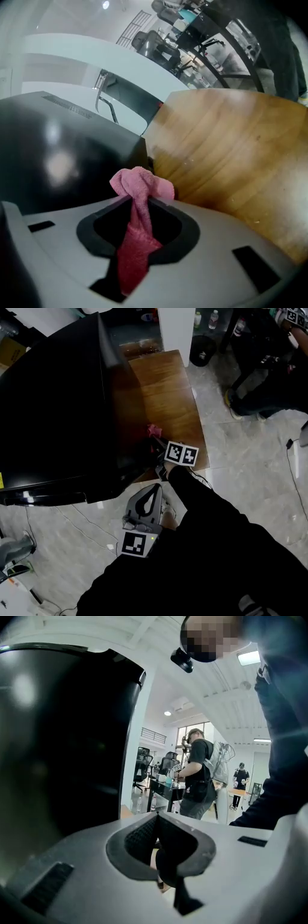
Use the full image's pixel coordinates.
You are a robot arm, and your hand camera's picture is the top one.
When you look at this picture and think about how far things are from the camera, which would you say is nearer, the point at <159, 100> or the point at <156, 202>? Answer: The point at <156, 202>.
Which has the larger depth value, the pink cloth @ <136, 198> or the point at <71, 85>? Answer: The point at <71, 85>.
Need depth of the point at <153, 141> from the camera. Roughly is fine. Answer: 33 centimeters.
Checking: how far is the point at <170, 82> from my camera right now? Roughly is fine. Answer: 62 centimeters.
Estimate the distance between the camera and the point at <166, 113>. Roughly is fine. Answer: 32 centimeters.
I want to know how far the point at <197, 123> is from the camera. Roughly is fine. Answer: 16 centimeters.
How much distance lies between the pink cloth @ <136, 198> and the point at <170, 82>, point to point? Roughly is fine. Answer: 82 centimeters.
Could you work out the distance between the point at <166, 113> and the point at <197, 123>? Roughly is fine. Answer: 19 centimeters.
